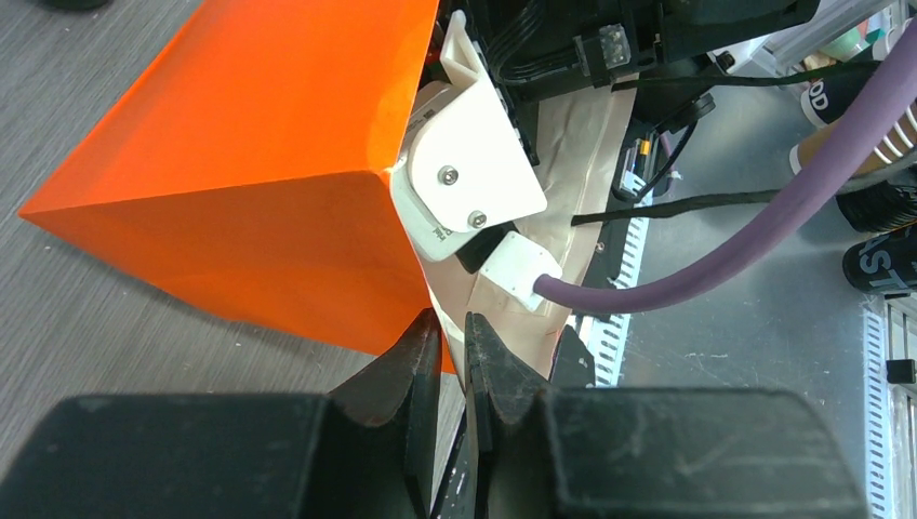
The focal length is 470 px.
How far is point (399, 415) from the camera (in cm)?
6.6
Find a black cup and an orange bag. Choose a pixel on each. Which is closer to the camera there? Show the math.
Black cup: pixel (880, 260), depth ≈ 54.7 cm
Orange bag: pixel (217, 191), depth ≈ 13.5 cm
Comparison: 13.5 < 54.7
Answer: orange bag
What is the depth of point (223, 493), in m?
0.03
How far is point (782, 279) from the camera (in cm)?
54.4
